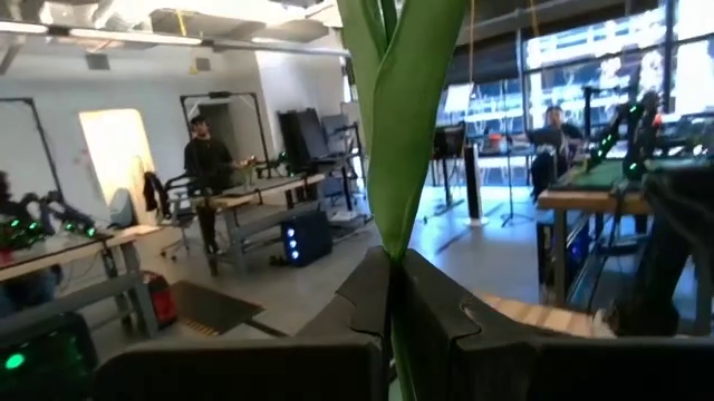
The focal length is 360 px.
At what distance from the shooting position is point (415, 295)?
7.9 centimetres

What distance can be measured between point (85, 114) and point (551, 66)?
521.8 centimetres

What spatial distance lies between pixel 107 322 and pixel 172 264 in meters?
1.63

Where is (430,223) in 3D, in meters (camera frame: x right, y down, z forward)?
(0.862, 0.242, 4.502)

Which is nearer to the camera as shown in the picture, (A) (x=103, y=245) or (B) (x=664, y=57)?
(A) (x=103, y=245)

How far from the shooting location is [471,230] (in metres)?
4.04

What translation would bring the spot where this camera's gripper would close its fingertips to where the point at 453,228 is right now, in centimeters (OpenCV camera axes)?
(105.3, 26.8, 403.6)

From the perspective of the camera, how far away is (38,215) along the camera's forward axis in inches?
95.71

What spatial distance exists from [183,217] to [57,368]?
2289mm

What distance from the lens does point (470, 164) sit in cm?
422.8

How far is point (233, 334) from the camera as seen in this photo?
2616 millimetres

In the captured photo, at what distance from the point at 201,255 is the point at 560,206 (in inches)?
157.01

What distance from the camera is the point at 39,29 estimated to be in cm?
252.6

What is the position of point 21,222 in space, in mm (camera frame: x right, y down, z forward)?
(-2186, 118, 2308)

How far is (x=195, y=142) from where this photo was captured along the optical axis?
11.397 ft

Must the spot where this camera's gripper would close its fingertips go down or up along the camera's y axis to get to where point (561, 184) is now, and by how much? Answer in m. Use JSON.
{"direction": "up", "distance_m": 0.130}

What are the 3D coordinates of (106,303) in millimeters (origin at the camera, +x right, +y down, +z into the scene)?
(-1990, 781, 2801)

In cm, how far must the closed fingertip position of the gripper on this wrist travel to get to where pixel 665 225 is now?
53.5

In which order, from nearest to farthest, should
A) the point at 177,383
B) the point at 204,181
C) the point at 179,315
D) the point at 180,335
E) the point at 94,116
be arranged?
the point at 177,383, the point at 180,335, the point at 179,315, the point at 204,181, the point at 94,116

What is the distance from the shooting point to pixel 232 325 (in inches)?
108.29

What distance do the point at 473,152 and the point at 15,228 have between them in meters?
4.06

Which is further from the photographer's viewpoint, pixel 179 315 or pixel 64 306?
pixel 179 315

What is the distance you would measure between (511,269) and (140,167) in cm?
408.7

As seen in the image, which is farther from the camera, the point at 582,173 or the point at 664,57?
the point at 664,57

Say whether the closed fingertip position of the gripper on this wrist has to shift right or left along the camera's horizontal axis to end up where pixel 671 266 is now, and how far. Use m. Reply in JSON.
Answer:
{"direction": "right", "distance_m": 0.423}

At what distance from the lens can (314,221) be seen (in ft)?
12.85

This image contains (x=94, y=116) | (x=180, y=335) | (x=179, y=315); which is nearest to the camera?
(x=180, y=335)
